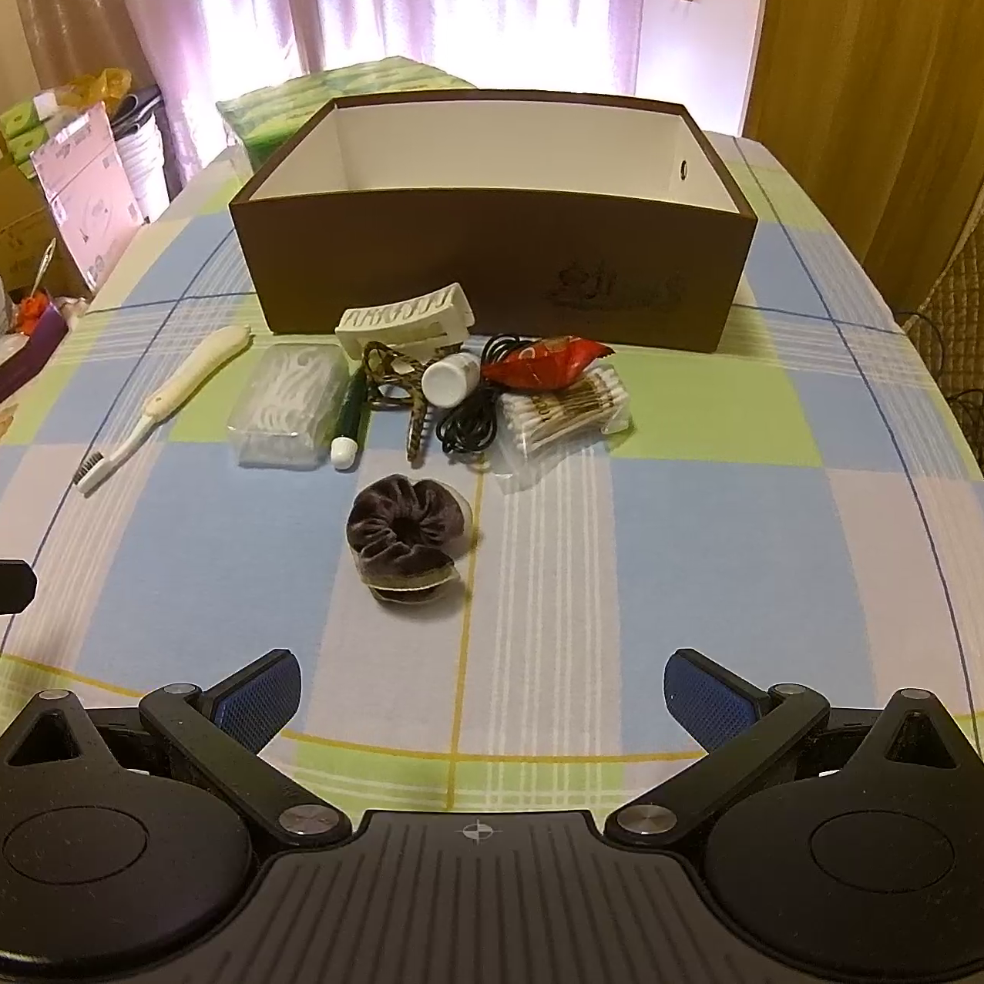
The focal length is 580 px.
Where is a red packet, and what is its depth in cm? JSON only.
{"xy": [545, 364], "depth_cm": 31.4}
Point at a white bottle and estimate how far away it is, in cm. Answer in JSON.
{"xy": [452, 377], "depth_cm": 32.2}
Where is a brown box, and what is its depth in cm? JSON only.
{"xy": [495, 268], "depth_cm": 32.8}
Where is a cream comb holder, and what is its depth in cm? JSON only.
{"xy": [406, 322], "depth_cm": 33.5}
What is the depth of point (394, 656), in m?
0.27
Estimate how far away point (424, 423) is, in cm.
35.1
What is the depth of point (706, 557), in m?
0.29
